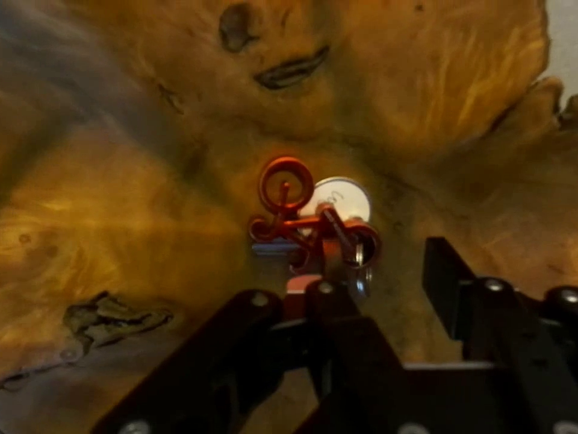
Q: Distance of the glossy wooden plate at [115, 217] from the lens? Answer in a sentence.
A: The image puts the glossy wooden plate at [115, 217] at a depth of 15.1 cm.
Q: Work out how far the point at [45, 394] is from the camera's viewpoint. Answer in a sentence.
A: The camera sees the point at [45, 394] at a depth of 14.5 cm.
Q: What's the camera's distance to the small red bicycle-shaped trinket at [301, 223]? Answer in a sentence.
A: The image puts the small red bicycle-shaped trinket at [301, 223] at a depth of 17.1 cm.
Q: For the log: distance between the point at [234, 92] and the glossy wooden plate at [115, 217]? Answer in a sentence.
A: The glossy wooden plate at [115, 217] lies at a distance from the point at [234, 92] of about 5.8 cm.
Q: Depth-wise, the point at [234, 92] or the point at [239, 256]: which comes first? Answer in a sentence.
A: Out of the point at [234, 92] and the point at [239, 256], closest to the camera is the point at [234, 92].
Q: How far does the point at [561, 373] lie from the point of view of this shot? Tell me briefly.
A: The point at [561, 373] is at a depth of 8.4 cm.
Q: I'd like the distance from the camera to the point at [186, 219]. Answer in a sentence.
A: The distance from the camera to the point at [186, 219] is 16.2 cm.
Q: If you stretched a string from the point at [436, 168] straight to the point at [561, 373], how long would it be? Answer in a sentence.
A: Between the point at [436, 168] and the point at [561, 373], the distance is 10.3 cm.
